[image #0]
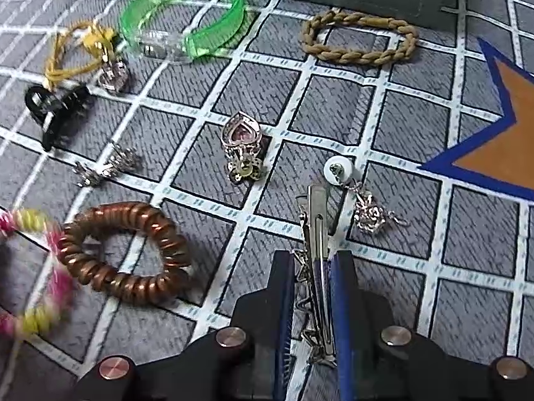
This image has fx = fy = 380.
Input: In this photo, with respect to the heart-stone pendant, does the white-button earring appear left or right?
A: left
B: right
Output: B
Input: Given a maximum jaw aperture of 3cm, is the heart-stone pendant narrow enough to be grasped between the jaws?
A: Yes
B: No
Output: A
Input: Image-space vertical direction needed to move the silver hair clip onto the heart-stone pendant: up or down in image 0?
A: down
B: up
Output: B
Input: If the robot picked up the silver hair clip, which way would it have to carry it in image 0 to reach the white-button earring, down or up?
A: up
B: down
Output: A
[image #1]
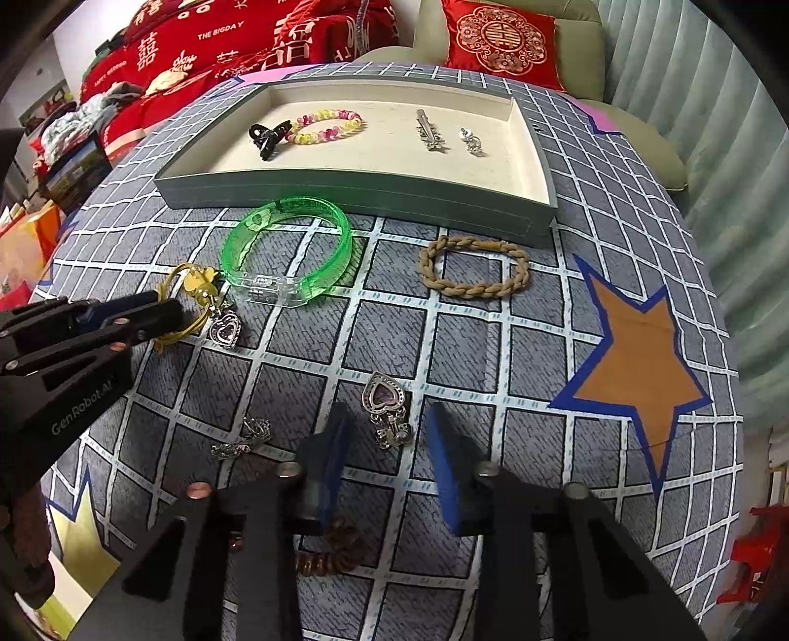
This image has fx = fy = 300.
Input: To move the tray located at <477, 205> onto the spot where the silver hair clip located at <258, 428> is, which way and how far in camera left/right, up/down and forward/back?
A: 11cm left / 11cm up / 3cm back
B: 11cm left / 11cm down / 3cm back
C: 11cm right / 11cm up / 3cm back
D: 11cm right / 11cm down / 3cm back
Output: B
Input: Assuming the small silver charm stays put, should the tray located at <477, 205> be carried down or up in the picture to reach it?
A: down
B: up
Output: A
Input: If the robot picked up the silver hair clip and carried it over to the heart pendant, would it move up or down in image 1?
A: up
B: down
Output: A
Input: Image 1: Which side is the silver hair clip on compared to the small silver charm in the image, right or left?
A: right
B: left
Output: B
